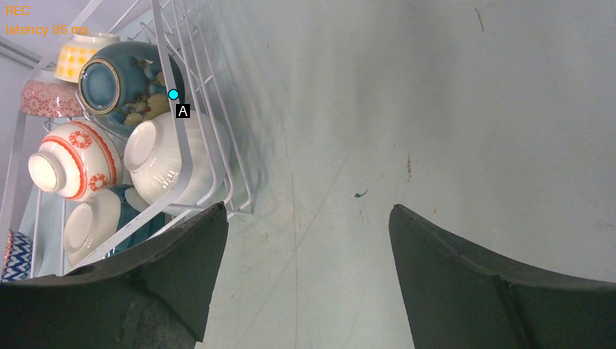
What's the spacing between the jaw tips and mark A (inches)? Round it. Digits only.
8
